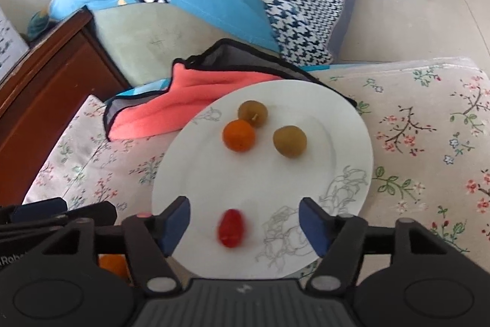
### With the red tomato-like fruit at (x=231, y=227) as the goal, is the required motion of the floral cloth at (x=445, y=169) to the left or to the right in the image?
Left

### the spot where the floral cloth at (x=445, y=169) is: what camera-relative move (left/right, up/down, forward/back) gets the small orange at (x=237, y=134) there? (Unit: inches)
Right by 6.6 in; down by 1.1 in; back by 2.8 in

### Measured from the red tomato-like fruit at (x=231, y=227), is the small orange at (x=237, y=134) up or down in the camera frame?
Up

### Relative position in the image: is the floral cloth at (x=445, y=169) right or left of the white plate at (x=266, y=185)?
Right

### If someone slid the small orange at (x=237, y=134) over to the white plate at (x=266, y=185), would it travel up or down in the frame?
Down

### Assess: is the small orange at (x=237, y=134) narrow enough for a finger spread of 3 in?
Yes

